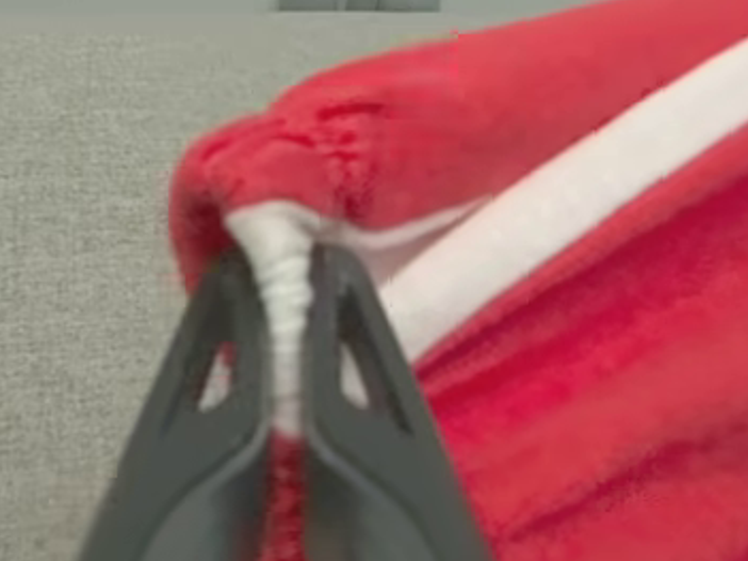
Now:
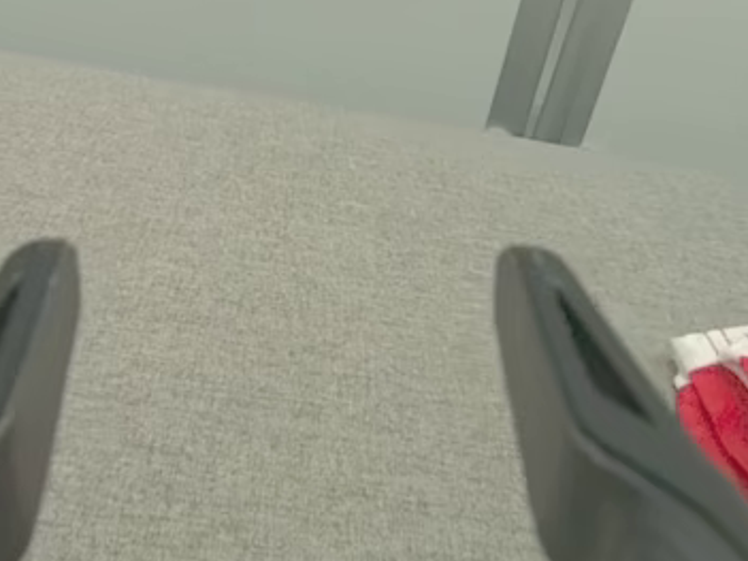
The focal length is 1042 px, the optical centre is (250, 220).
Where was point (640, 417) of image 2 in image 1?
on the gripper
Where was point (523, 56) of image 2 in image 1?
out of view
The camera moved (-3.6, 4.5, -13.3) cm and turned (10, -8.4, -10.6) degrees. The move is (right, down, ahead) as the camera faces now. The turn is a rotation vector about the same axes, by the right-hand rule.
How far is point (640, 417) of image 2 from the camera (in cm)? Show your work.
Same point in image 1: it moves with the camera, so can't triangulate
Estimated depth ~ 8.7 cm
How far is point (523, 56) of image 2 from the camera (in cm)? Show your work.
Same point in image 1: out of view, so can't triangulate
Estimated depth ~ 79.5 cm
